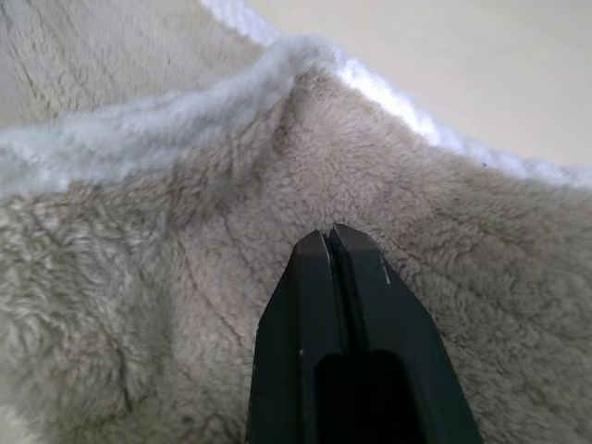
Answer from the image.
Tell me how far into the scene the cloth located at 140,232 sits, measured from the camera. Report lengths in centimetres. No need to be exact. 8 cm.
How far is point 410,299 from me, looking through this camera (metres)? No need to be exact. 0.06 m.
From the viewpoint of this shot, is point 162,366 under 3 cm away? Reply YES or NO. NO.
